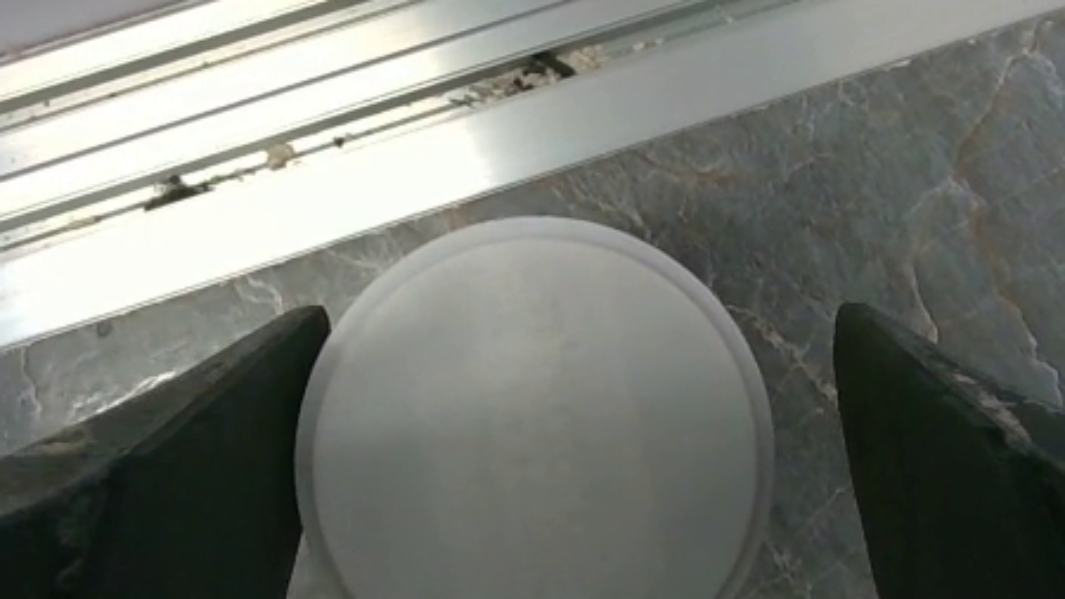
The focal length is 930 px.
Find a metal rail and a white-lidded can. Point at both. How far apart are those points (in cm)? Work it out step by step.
Metal rail: pixel (533, 114), depth ≈ 21.6 cm
White-lidded can: pixel (533, 460), depth ≈ 12.4 cm
Gap in the image plane ≈ 5.6 cm
Depth gap = 21.6 - 12.4 = 9.2 cm
Total distance = sqrt(gap in the image plane^2 + depth gap^2) = sqrt(5.6^2 + 9.2^2) = 10.8 cm
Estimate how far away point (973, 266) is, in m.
0.203
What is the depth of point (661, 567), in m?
0.123
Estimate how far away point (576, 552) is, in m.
0.122
